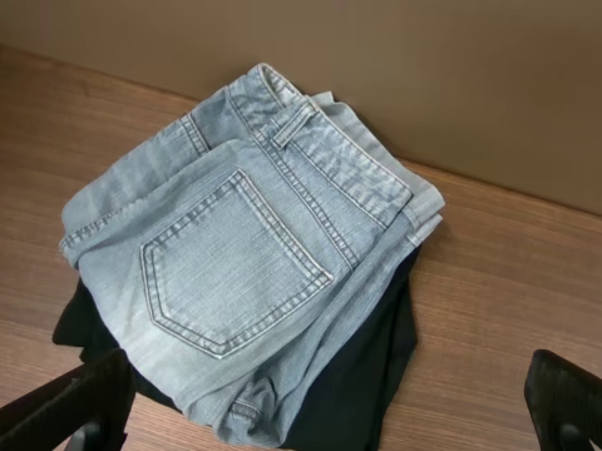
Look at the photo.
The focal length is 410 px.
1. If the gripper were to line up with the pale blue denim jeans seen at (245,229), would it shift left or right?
For the pale blue denim jeans, it's left.
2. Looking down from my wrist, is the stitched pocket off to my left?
yes
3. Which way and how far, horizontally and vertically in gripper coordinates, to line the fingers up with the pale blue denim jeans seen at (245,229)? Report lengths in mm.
Move the gripper 75 mm left and 84 mm down.
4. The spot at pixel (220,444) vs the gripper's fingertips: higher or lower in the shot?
The spot at pixel (220,444) is lower in the shot.
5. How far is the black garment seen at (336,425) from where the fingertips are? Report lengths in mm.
265 mm.
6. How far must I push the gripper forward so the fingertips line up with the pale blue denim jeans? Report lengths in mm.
Around 241 mm forward.
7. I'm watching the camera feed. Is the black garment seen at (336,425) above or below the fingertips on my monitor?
In the photo, the black garment seen at (336,425) is below the fingertips.
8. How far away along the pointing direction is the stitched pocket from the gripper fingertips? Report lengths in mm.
Looks like 213 mm.
